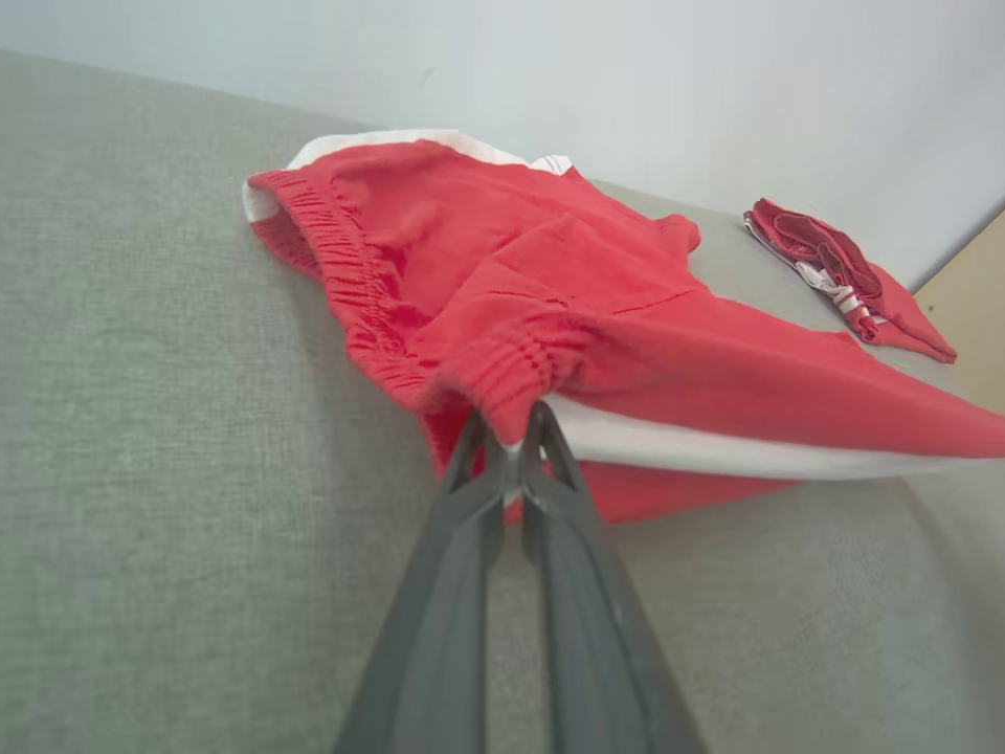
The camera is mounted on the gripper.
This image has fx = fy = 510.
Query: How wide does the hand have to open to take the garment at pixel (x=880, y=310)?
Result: To grasp the garment at pixel (x=880, y=310), the gripper must open about 4.7 cm.
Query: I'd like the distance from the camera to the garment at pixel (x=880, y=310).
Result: From the lens, the garment at pixel (x=880, y=310) is about 41.8 cm away.
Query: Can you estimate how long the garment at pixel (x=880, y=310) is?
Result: End to end, the garment at pixel (x=880, y=310) spans about 20.8 cm.
